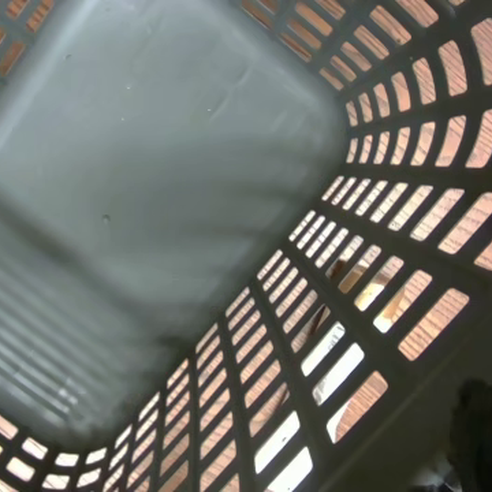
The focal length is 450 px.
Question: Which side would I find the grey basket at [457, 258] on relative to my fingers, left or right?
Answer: right

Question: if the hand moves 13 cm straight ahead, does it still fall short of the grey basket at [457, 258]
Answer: no

